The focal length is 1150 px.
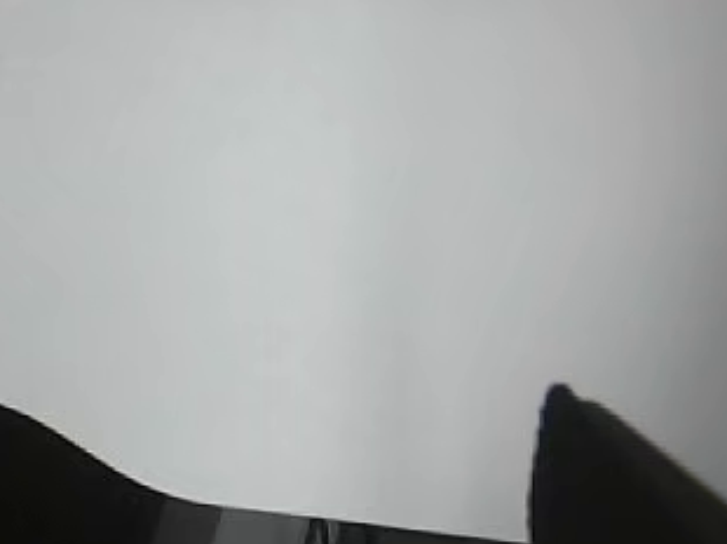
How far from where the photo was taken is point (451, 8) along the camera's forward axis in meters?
0.231

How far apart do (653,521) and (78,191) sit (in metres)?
0.182

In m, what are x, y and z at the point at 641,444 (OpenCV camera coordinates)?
(0.026, 0.016, 0.111)

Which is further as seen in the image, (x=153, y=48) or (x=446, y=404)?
(x=446, y=404)

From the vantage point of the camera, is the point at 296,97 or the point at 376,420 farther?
the point at 376,420

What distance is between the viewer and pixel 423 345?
0.876ft

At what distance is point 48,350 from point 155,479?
44 mm

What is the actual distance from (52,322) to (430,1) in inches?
4.55

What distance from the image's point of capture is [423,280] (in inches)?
10.21

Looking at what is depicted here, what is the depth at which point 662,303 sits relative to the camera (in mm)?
260

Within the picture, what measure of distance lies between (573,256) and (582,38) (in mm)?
48

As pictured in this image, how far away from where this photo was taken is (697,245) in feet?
0.830

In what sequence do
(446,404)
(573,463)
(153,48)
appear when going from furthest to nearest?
1. (446,404)
2. (153,48)
3. (573,463)

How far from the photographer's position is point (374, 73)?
23.8cm

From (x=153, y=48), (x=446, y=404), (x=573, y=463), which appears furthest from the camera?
(x=446, y=404)

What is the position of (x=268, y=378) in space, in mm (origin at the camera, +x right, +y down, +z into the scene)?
(-23, 25, 273)

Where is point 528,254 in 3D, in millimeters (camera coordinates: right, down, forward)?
(36, -4, 255)

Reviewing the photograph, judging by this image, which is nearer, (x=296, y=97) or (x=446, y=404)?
(x=296, y=97)

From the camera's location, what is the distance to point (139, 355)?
271mm

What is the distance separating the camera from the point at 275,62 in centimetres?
23.7

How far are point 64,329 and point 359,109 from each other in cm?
8.9

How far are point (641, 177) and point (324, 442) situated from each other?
9.7 centimetres

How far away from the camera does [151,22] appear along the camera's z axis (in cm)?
23.4
